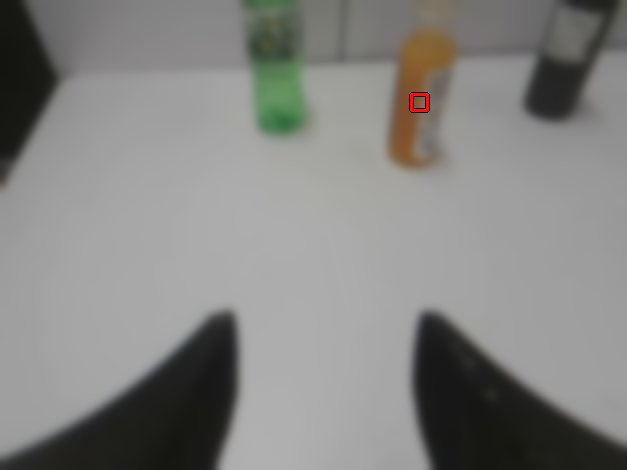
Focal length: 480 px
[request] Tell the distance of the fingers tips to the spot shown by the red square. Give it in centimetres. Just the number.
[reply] 38.1
